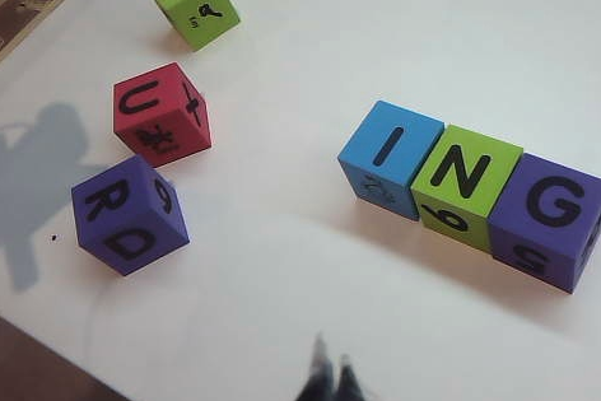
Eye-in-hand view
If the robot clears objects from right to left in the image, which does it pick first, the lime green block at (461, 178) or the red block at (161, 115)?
The lime green block
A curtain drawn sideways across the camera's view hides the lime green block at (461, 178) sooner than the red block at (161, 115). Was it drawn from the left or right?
Right
